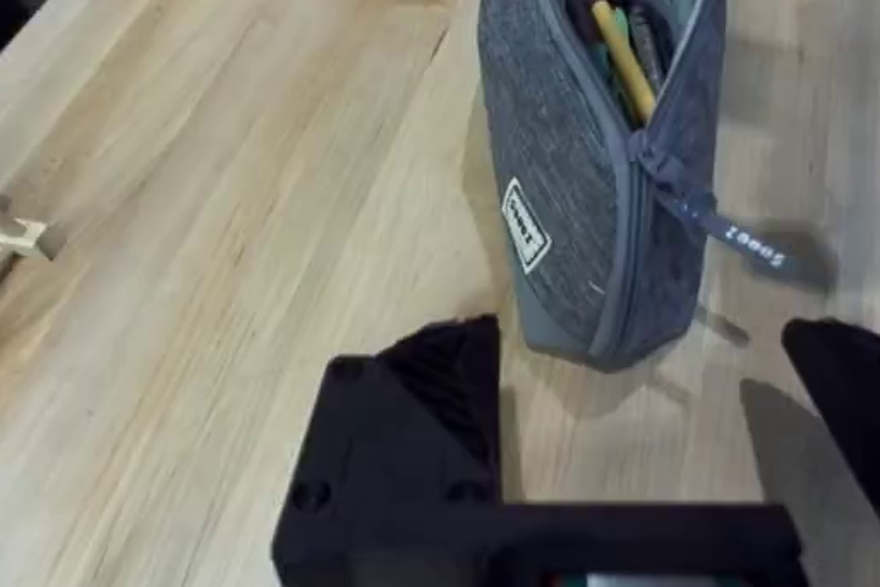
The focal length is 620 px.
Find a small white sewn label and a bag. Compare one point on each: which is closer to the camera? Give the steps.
Small white sewn label: at (530, 237), depth ≈ 25.9 cm
Bag: at (611, 217), depth ≈ 21.9 cm
Depths: 21.9 < 25.9
Closer: bag
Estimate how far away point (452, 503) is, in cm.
12.4
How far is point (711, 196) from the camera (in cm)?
22.5
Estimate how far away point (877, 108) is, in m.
0.32
